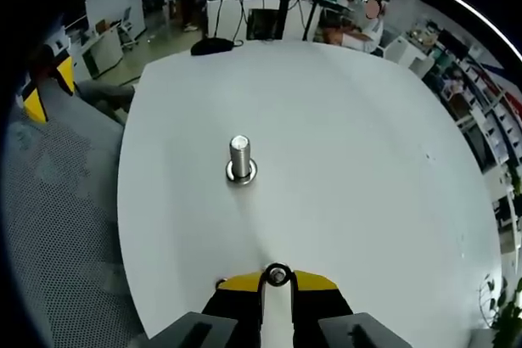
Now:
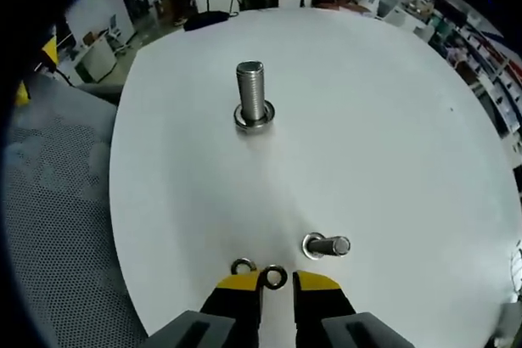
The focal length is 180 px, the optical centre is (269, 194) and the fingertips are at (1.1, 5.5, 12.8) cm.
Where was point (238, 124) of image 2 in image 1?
[227, 177]
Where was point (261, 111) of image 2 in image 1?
[246, 171]
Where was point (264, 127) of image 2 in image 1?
[248, 183]
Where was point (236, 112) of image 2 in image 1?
[227, 166]
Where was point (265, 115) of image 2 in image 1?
[250, 173]
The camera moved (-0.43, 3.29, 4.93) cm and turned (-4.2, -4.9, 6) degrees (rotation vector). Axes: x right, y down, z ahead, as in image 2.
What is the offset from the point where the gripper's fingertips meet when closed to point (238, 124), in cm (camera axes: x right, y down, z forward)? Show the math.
Same point in image 1: (227, 177)
Lens distortion: too large to triangulate
Depth ≈ 15.1 cm
Right of the camera ≈ -2.8 cm
Down from the camera ≈ -6.3 cm
From the fingertips = (right, down, depth) - fingertips = (-2.8, -6.3, 15.1) - (1.1, 5.5, 12.8) = (-3.9, -11.8, 2.3) cm
Would closing now pinch that exact spot? no
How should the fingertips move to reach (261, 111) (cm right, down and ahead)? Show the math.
Same point in image 1: (246, 171)
Lens distortion: too large to triangulate
Depth ≈ 14.1 cm
Right of the camera ≈ -0.7 cm
Down from the camera ≈ -7.0 cm
From the fingertips = (right, down, depth) - fingertips = (-0.7, -7.0, 14.1) - (1.1, 5.5, 12.8) = (-1.8, -12.5, 1.3) cm
Would closing now pinch that exact spot? no
